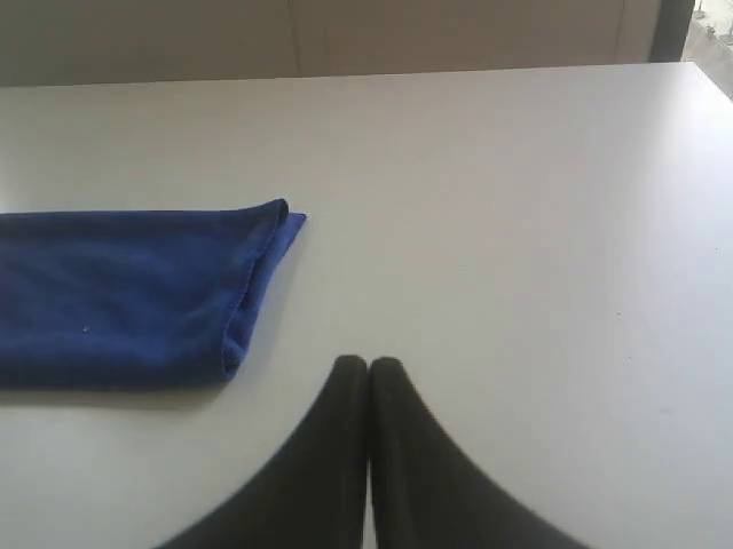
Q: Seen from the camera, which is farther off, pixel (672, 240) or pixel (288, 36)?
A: Out of pixel (672, 240) and pixel (288, 36), the one further from the camera is pixel (288, 36).
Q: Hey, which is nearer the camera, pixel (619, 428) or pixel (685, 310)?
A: Of pixel (619, 428) and pixel (685, 310), the one in front from the camera's view is pixel (619, 428).
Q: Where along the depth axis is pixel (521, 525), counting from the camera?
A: Pixel (521, 525) is at a depth of 6.3 cm.
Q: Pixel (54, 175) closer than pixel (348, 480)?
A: nope
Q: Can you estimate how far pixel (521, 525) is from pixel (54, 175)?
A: Pixel (54, 175) and pixel (521, 525) are 60.3 cm apart.
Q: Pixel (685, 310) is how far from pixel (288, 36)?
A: Measured point to point, pixel (288, 36) and pixel (685, 310) are 62.3 cm apart.
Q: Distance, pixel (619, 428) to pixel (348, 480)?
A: The vector from pixel (619, 428) to pixel (348, 480) has a length of 26.3 cm.
